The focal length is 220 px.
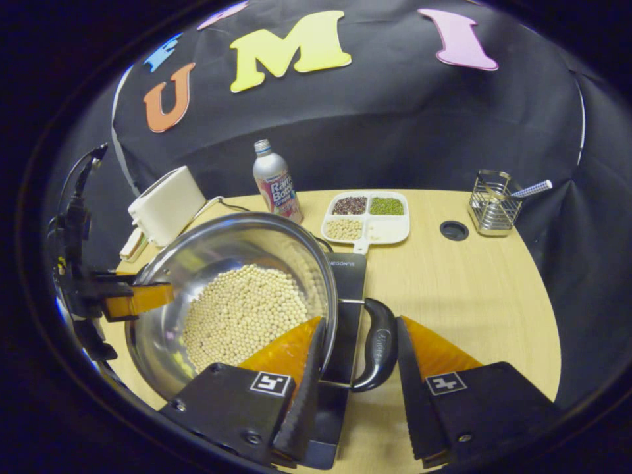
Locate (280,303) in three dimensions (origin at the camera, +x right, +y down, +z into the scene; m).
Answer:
(-0.041, 0.080, 0.219)

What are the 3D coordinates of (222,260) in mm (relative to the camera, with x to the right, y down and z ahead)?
(-127, 34, 267)

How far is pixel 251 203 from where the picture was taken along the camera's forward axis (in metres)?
0.56

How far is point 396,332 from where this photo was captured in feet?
0.39

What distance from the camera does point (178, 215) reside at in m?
0.52

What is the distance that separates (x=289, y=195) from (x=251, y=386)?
0.36 m

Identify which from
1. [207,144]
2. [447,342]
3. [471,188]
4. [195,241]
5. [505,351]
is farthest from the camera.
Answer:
[207,144]

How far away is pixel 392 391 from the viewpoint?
153 millimetres

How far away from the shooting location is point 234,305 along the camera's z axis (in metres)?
0.23

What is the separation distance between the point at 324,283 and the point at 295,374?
0.09 meters

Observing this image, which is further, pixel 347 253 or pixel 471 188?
pixel 471 188

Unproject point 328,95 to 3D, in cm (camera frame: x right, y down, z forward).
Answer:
(0.8, -38.5, 40.6)

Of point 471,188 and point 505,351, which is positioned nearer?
point 505,351

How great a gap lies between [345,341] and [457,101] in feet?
1.88

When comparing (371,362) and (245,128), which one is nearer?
(371,362)

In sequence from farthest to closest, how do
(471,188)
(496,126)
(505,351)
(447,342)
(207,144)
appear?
1. (207,144)
2. (471,188)
3. (496,126)
4. (505,351)
5. (447,342)

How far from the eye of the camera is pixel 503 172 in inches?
9.95

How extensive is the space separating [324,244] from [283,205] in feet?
0.39

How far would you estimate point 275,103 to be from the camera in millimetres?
443

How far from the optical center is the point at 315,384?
2.95 inches

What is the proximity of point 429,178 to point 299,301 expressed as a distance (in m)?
0.49

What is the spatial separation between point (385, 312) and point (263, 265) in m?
0.17

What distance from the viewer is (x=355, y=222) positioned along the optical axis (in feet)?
1.23
